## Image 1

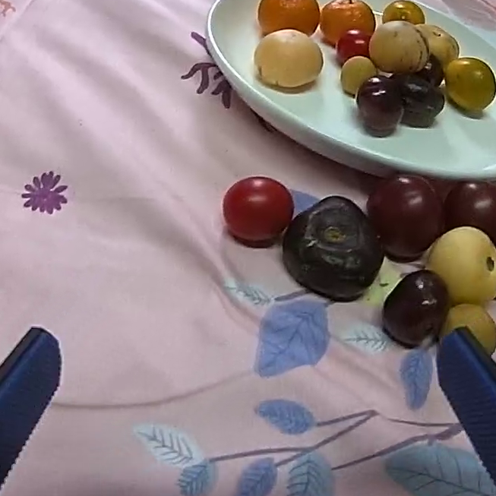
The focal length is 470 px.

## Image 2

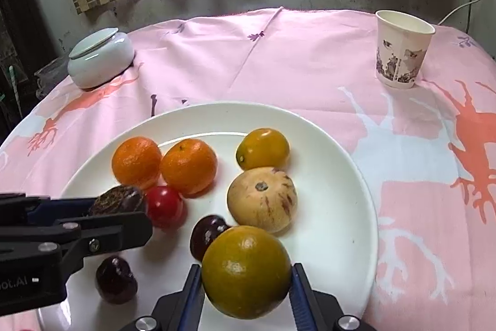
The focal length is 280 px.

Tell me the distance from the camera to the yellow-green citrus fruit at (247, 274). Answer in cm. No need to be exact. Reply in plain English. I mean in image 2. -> It's about 10 cm away.
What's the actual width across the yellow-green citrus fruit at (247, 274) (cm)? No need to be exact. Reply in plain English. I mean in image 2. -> That'd be about 4 cm.
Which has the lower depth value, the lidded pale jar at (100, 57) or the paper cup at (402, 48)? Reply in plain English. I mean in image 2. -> It looks like the paper cup is nearer.
